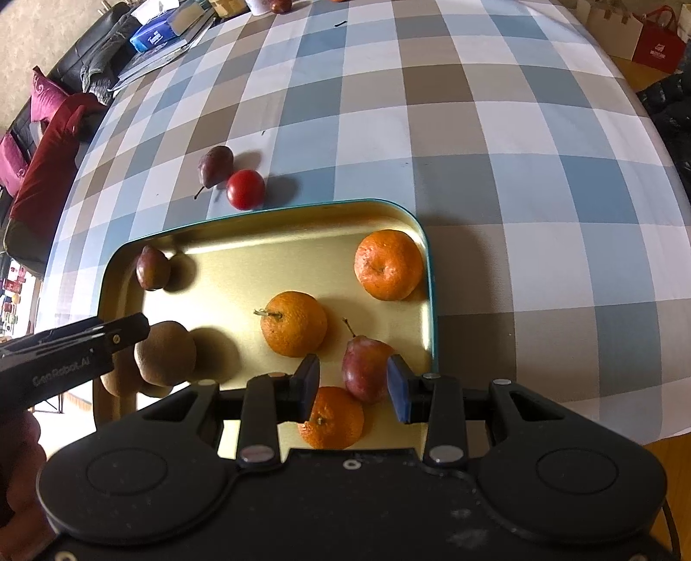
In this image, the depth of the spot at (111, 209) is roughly 0.342 meters.
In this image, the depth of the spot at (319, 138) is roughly 0.275 meters.
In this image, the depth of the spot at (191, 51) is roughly 0.432 meters.
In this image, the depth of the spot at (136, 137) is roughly 0.379 meters.
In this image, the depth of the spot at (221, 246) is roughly 0.260 meters.
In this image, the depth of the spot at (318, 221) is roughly 0.232 meters.
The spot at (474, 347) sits 0.196 meters from the camera.
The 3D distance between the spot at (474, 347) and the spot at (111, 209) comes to 0.460 meters.
